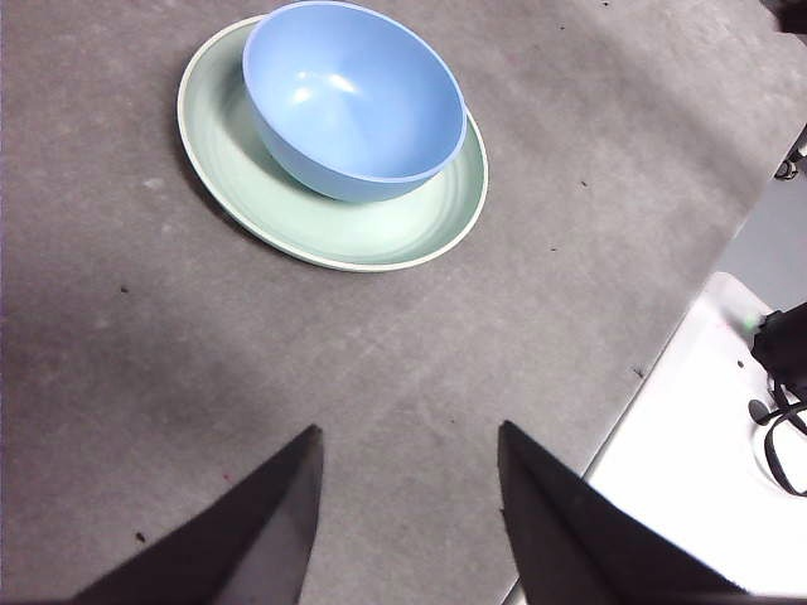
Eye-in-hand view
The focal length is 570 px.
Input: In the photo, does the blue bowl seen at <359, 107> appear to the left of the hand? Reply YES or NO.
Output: YES
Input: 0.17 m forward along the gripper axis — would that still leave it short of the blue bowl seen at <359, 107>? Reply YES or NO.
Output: YES
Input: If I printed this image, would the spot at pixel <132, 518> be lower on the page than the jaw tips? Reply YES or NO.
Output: YES.
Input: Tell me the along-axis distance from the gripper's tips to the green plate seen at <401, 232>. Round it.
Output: 10 in ahead.
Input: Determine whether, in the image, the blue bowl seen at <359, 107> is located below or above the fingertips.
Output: In the image, the blue bowl seen at <359, 107> is above the fingertips.
